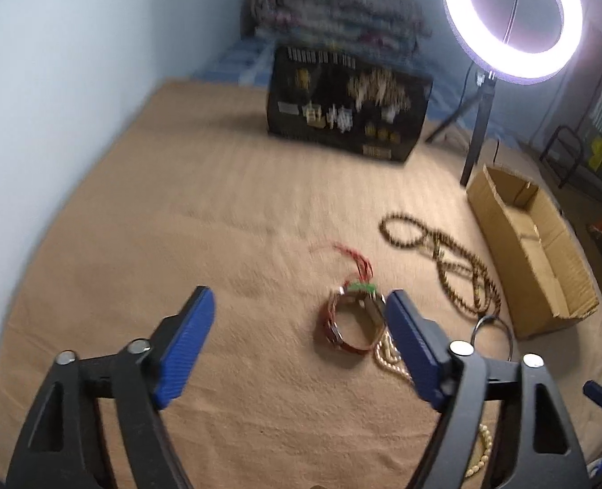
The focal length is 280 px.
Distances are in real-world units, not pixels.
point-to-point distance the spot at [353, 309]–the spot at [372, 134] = 0.265 metres
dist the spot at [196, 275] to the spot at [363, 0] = 1.115 metres
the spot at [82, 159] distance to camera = 0.296 metres
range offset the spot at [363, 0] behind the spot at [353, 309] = 0.463 metres
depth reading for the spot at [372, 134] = 0.380 metres
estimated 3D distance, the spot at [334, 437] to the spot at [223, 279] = 0.175 metres
